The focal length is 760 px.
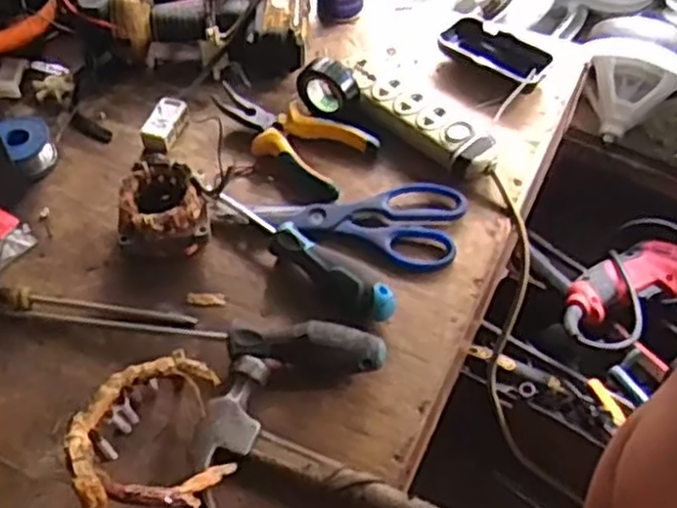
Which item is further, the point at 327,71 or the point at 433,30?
the point at 433,30

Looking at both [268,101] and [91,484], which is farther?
[268,101]

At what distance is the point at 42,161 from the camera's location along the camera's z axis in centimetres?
67.1

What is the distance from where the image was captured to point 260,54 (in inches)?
28.54

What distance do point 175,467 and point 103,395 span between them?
6.9 centimetres

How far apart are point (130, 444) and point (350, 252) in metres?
0.220

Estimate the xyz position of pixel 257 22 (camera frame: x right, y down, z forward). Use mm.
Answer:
(-76, -219, 715)

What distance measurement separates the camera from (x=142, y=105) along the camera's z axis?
71.8 cm

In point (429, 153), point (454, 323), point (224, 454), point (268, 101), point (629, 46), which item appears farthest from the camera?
point (629, 46)

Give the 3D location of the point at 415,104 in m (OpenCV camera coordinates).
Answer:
(0.068, -0.133, 0.680)

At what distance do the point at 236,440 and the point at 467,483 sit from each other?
0.454m

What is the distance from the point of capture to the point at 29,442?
0.523 m

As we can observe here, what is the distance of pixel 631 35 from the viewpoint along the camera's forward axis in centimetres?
84.5

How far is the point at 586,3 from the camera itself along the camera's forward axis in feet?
2.828

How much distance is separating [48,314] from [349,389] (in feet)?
0.784

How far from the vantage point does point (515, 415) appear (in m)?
0.830

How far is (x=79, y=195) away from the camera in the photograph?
0.657 meters

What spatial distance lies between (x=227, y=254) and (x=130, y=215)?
0.085 m

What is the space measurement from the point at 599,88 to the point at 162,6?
0.483m

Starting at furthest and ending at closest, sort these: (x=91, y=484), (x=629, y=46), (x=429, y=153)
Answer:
(x=629, y=46) > (x=429, y=153) > (x=91, y=484)

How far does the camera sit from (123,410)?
51.3cm

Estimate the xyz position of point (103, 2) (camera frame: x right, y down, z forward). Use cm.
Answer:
(-22.0, -23.5, 70.2)

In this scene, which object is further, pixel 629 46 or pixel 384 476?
pixel 629 46
